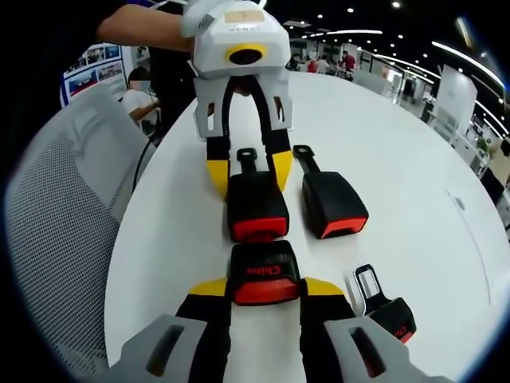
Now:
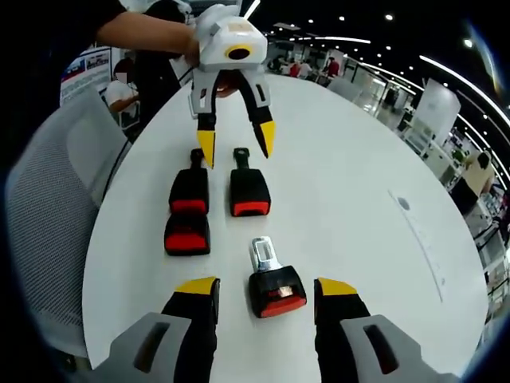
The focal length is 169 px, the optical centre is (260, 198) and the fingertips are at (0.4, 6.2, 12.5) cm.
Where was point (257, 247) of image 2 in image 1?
[362, 278]
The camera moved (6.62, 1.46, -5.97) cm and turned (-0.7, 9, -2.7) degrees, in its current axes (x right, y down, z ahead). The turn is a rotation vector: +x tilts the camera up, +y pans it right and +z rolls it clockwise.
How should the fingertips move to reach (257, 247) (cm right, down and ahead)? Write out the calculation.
In image 1: (362, 278)
Lens distortion: too large to triangulate
Depth ≈ 18.7 cm
Right of the camera ≈ -0.3 cm
Down from the camera ≈ 5.6 cm
Offset = (right, down, depth) − fingertips = (-0.3, 5.6, 18.7) − (0.4, 6.2, 12.5) = (-0.7, -0.6, 6.2) cm
Between the fingers? no
